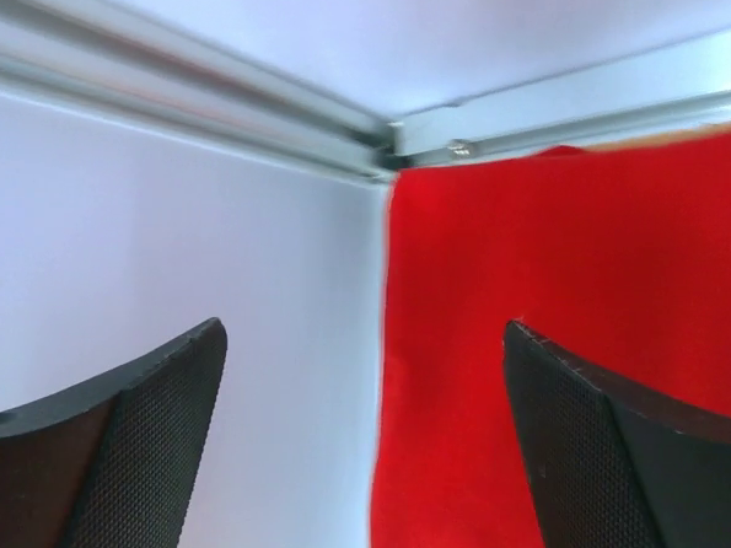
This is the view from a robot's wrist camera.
Query: depth check: point [388, 180] vs point [275, 22], which is farther
Result: point [388, 180]
Query: Could you tell me how far apart point [275, 22] and point [457, 441] really are in cm? Digits only.
Result: 18.4
Query: Out of point [253, 100] and point [68, 482], which one is the farther away?
Result: point [253, 100]
Query: i need the depth for point [101, 381]
[cm] Digits only.
Result: 9.7
Query: depth from camera for point [665, 93]
[cm] Digits only.
Result: 17.2
Query: Give me the range from the camera to point [457, 441]. [cm] Digits only.
Result: 21.0
Query: What's the spatial distance between point [68, 482] and point [253, 100] in cm? Digits only.
Result: 17.7
